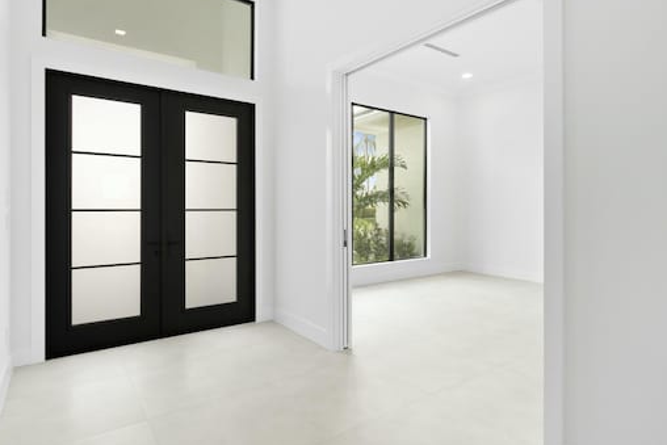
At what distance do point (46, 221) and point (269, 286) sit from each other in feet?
6.55

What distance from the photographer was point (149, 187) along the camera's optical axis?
358cm

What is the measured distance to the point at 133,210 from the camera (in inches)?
139

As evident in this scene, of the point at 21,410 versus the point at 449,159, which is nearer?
the point at 21,410

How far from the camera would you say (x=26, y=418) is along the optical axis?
7.68 ft

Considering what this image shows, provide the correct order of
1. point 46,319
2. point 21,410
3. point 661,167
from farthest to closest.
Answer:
point 46,319 > point 21,410 > point 661,167

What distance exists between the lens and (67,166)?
323 cm

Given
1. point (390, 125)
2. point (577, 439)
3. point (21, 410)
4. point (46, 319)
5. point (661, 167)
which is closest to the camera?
point (661, 167)

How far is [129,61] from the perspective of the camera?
3400 mm

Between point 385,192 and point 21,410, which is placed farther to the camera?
point 385,192

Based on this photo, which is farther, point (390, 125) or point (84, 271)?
point (390, 125)

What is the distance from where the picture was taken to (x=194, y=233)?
151 inches

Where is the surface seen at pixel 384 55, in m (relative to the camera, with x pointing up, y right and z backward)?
(1.22, 0.37, -2.85)

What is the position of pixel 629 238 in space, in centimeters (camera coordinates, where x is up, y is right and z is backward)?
(-6, 122, -159)

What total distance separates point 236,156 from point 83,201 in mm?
1373

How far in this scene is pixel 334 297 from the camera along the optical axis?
336 cm

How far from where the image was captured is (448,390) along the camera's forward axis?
2633mm

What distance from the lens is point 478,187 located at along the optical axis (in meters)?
6.91

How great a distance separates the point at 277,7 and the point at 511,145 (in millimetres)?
4335

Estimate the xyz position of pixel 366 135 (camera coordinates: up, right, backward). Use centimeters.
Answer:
(151, 59, -679)

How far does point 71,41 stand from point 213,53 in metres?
1.15

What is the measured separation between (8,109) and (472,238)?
21.2 feet

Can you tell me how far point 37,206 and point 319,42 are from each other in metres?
2.60
